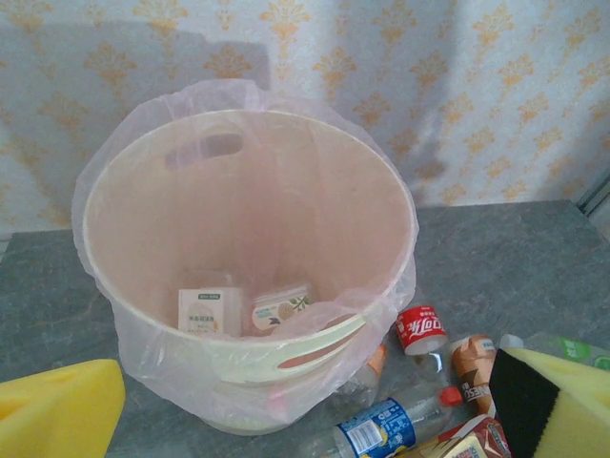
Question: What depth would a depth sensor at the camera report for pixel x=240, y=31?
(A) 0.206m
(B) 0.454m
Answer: B

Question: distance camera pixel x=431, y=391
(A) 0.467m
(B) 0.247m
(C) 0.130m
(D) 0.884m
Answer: A

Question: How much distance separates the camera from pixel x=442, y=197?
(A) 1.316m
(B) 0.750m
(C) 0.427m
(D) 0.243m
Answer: B

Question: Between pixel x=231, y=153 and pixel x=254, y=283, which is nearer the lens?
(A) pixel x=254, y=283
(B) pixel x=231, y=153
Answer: B

